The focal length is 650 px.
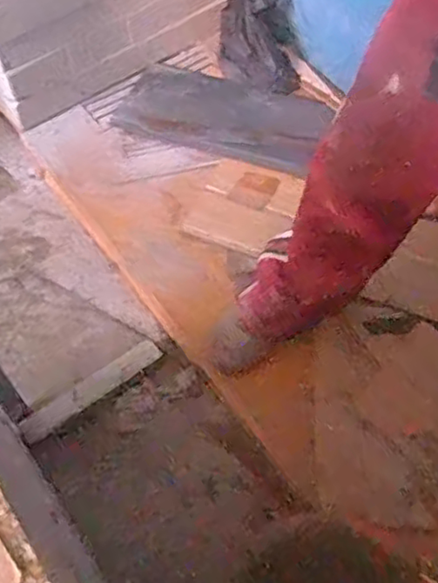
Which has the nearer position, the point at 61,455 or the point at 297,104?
the point at 61,455

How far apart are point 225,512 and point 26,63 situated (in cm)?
87.5

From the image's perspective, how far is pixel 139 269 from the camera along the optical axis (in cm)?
120.8

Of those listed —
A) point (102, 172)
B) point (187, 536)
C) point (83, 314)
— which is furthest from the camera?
point (102, 172)

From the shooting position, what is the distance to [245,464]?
3.278 ft

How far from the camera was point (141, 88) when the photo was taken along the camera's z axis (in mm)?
1390

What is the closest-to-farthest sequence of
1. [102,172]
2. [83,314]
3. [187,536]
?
[187,536] < [83,314] < [102,172]

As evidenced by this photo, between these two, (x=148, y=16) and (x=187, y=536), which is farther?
(x=148, y=16)

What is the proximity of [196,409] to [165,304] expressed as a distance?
0.20 m

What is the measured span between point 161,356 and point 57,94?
1.945 ft

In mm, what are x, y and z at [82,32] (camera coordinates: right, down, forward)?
(-271, -517, 1263)

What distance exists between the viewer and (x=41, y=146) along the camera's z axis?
1.32 metres

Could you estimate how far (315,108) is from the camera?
1.33 m

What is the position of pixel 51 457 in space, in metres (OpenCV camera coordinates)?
(-0.249, 0.244, 1.019)

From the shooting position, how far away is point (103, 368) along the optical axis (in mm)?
1108

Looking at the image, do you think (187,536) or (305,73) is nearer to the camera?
(187,536)

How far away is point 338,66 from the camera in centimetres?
132.7

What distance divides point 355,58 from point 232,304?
0.60m

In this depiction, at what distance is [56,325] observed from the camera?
115.7 centimetres

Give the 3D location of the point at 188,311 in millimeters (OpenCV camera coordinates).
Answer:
(-52, 32, 1157)

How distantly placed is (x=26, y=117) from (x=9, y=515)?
1.03 metres

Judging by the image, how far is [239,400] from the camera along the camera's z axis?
1.07m

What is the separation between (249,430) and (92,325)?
332 millimetres
